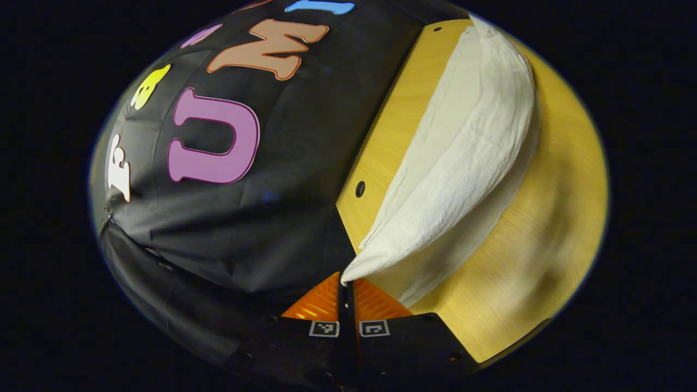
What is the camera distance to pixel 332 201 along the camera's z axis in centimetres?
67.2

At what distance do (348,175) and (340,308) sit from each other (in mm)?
566

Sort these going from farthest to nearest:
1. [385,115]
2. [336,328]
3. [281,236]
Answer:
1. [281,236]
2. [385,115]
3. [336,328]

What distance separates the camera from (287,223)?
596 mm

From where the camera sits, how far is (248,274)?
0.545 metres

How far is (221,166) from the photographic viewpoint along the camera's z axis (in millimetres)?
417

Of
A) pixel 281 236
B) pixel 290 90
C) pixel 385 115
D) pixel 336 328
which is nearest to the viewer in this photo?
pixel 336 328

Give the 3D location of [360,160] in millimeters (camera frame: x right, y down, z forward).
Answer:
(41, -145, 559)

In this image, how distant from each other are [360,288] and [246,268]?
630 millimetres

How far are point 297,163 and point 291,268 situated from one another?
45.6cm

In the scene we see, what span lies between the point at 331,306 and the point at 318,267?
664mm

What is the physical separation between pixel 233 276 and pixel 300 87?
0.780 m

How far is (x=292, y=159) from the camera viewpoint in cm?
51.4

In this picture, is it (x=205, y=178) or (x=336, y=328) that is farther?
(x=205, y=178)

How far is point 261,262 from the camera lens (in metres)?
0.564

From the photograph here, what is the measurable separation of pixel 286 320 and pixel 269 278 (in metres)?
0.662

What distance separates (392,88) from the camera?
18.24 inches

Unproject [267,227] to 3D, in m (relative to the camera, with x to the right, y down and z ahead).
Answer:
(-0.282, 0.113, 0.561)

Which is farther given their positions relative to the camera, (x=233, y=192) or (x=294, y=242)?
(x=294, y=242)

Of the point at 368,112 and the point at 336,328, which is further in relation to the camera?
the point at 368,112

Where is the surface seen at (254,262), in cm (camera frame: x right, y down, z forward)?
(-35.3, 26.9, 55.3)

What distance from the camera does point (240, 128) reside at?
389mm

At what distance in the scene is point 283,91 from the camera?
378 mm
